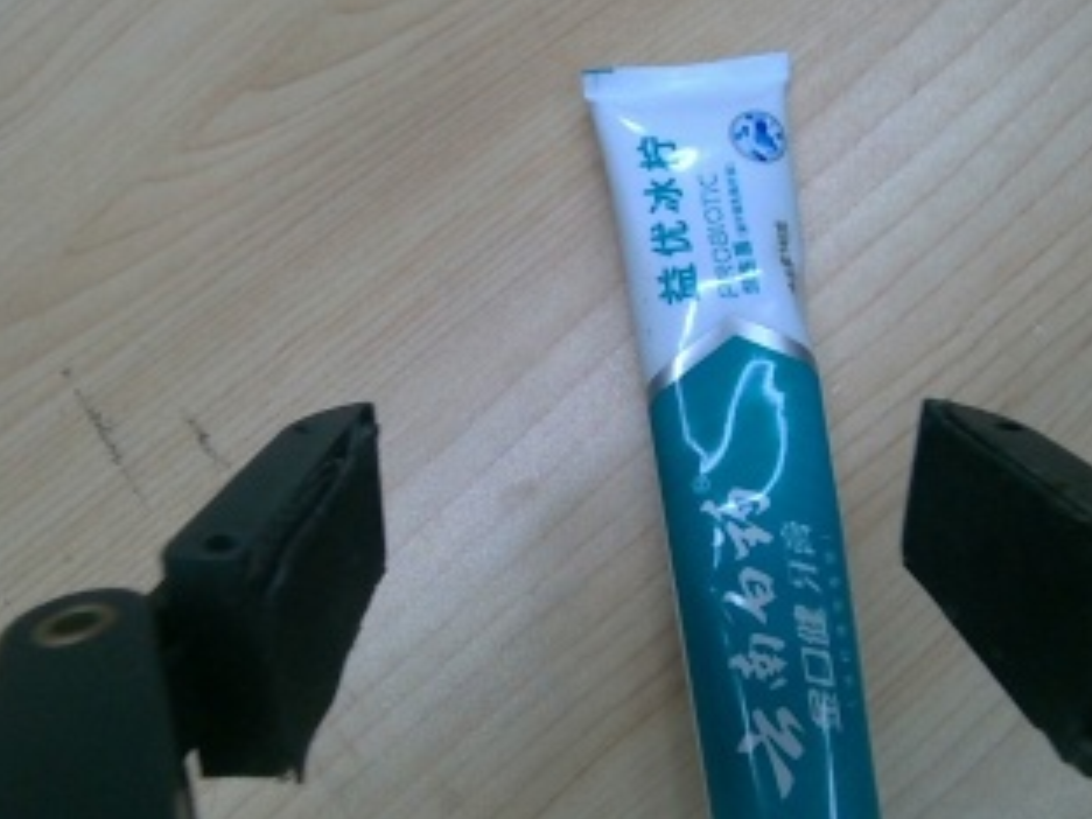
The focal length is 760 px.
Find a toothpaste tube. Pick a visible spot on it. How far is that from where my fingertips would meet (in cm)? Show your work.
Where the fingertips would meet: at (632, 449), depth ≈ 11.2 cm
Toothpaste tube: at (691, 117), depth ≈ 16.2 cm
Ahead = object depth − fingertip depth = 16.2 − 11.2 = 5.0 cm
Right of the fingertips ≈ 1.7 cm
Down from the fingertips ≈ -6.8 cm
Straight-line distance = √(ahead² + right² + down²) = √(5.0² + 1.7² + (-6.8)²) = 8.6 cm
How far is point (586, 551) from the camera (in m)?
0.17
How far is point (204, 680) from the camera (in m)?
0.07
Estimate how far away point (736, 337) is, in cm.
14.9
